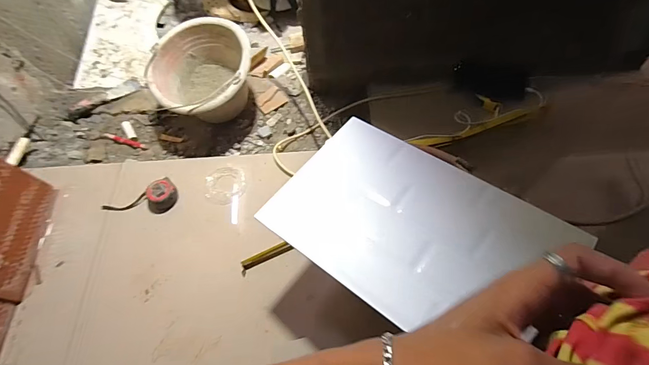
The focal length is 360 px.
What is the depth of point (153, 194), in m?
0.753
